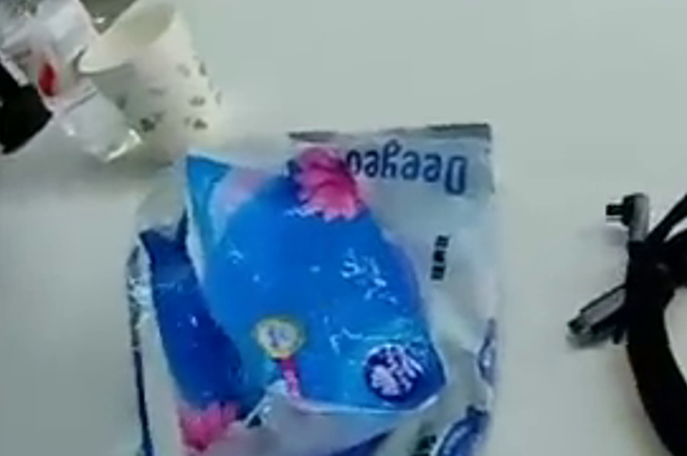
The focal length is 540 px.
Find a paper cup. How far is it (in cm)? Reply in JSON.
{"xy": [148, 69], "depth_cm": 26.9}
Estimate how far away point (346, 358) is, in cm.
17.6
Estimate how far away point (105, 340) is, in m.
0.257
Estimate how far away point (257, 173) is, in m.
0.230
